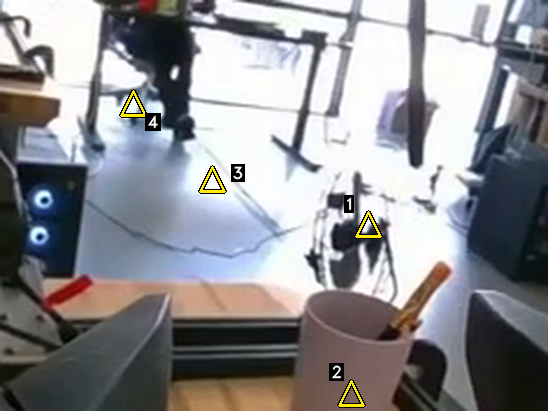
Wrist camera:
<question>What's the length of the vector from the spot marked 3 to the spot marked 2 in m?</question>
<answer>Close to 3.59 m.</answer>
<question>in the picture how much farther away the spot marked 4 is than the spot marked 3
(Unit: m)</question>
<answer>Approximately 0.76 m.</answer>
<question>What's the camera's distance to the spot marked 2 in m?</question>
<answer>Approximately 0.50 m.</answer>
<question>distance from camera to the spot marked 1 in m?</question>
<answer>I'd say 2.76 m.</answer>
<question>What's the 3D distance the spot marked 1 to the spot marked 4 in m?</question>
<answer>Straight line: 2.51 m.</answer>
